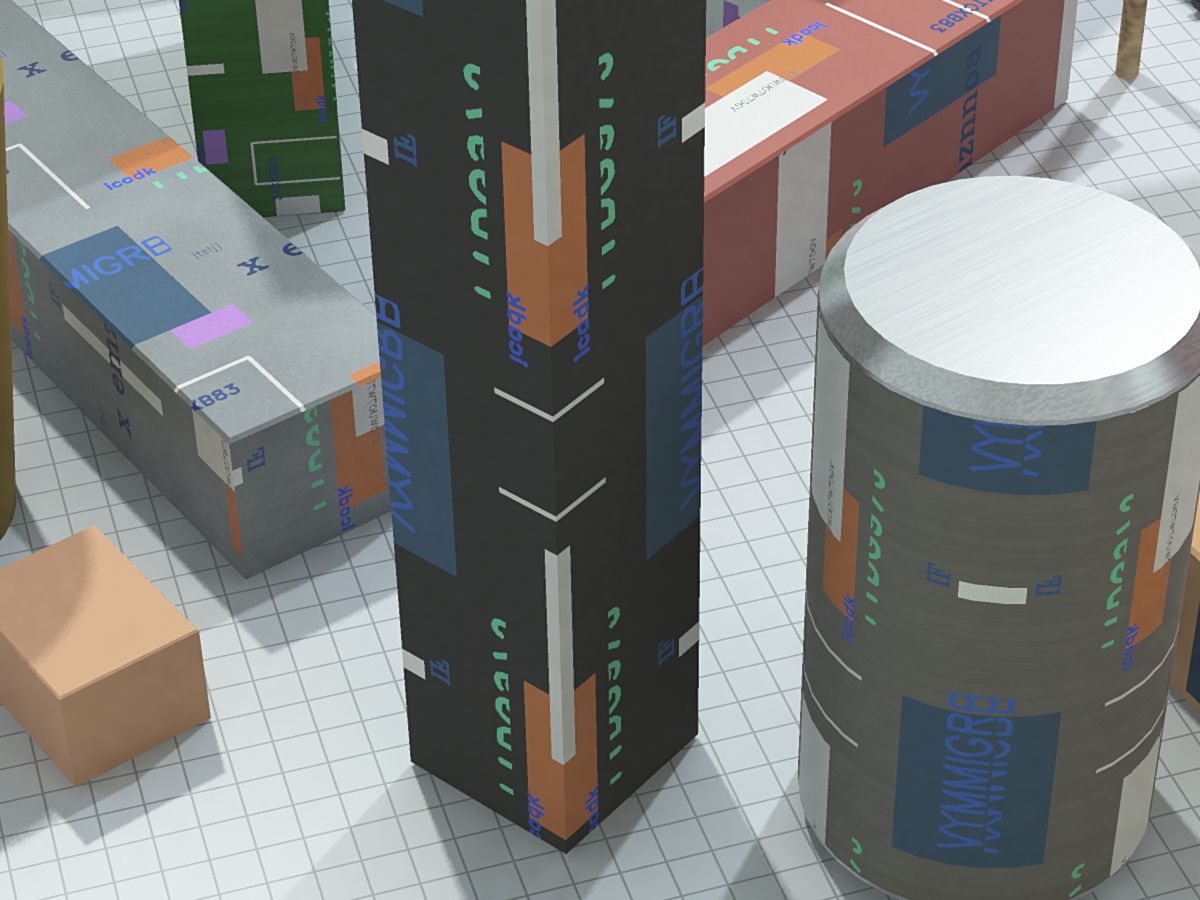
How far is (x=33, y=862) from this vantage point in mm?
540

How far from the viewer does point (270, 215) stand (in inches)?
27.62

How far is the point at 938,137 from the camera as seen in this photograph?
69.7 centimetres

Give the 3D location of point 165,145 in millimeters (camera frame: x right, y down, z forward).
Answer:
(-99, -69, 659)

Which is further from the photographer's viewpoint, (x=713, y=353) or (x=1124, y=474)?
(x=713, y=353)

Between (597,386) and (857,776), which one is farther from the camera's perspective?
(857,776)

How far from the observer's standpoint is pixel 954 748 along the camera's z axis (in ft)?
1.63

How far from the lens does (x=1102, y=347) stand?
45.6cm

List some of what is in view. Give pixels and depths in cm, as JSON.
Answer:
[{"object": "can", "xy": [996, 536], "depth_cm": 46.4}]

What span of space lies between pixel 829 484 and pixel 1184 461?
0.192 feet

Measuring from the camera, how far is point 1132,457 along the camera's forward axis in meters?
0.46

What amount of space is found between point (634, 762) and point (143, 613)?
9.9 centimetres

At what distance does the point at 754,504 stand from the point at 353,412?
8.9 cm

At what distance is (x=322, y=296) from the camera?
24.14 inches

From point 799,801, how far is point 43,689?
0.14 meters

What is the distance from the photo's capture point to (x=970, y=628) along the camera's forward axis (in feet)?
1.57

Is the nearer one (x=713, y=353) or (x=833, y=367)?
(x=833, y=367)

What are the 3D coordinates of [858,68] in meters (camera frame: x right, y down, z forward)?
(0.060, -0.089, 0.674)
